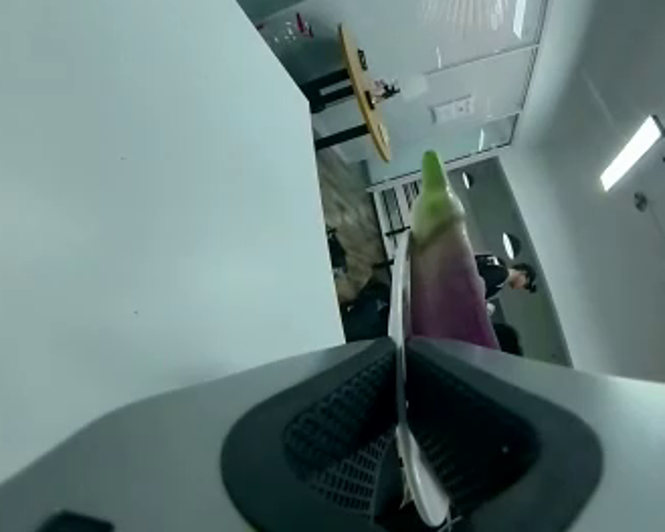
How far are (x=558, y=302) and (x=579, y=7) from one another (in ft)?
11.274

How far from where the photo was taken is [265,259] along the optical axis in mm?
300

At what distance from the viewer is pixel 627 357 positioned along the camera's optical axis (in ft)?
9.444

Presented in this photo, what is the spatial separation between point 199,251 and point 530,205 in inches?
174.52

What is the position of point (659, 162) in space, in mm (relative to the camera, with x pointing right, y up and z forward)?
(3258, 851, 1875)

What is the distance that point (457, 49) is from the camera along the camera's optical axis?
201.2cm

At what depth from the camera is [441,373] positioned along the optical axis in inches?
3.40

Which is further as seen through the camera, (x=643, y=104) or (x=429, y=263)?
(x=643, y=104)

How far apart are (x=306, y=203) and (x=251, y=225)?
14.7cm

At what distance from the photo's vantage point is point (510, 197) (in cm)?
379.9

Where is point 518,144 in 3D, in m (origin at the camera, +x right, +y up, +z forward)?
(2.677, 1.683, 3.633)

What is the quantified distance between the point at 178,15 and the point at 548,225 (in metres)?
4.467

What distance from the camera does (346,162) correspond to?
375.6 cm

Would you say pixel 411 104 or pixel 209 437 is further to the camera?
pixel 411 104

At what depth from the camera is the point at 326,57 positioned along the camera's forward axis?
203.6 centimetres

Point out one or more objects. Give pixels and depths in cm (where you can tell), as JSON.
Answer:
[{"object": "thin plate", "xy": [399, 300]}, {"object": "eggplant", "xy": [447, 278], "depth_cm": 12.7}]

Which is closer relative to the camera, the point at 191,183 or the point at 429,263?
the point at 429,263

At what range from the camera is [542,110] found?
2.882 m
